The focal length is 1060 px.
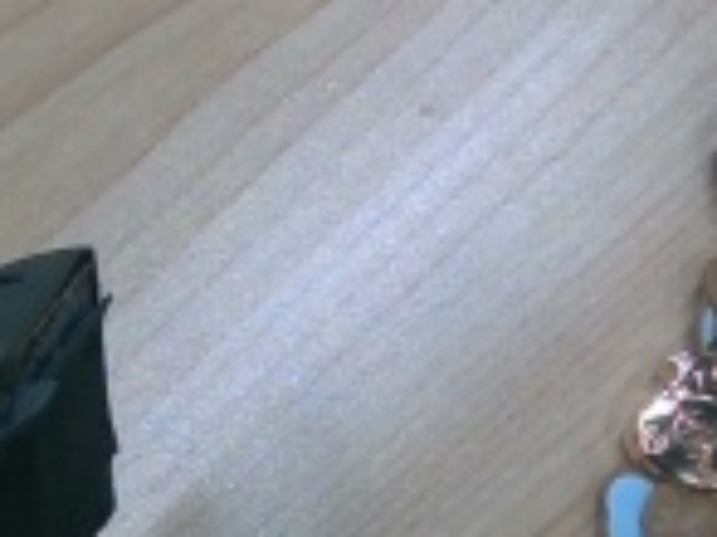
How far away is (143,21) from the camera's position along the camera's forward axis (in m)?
0.173

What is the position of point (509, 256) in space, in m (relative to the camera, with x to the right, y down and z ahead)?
(0.023, -0.002, 0.160)

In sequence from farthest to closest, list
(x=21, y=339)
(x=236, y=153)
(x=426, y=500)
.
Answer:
(x=236, y=153) > (x=426, y=500) > (x=21, y=339)

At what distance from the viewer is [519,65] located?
0.574 feet

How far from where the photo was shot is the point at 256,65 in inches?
6.73

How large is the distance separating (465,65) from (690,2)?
0.042 m

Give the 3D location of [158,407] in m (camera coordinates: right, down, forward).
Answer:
(-0.028, 0.019, 0.146)

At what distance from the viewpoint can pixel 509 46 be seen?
176 millimetres

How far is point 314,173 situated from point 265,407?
0.038 meters

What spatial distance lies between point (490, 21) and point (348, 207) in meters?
0.042

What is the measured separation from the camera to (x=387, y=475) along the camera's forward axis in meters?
0.144

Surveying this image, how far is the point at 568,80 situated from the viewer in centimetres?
17.4

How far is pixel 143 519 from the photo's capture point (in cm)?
13.9

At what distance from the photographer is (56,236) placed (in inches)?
6.14

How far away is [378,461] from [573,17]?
0.083 meters

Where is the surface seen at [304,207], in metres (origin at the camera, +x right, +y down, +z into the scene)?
(-0.008, -0.009, 0.161)

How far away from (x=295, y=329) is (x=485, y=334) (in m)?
0.028

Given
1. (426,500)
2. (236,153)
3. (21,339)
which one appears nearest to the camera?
(21,339)

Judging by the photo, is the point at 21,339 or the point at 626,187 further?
the point at 626,187

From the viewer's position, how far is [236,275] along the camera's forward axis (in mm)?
156

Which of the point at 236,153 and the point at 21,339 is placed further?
the point at 236,153
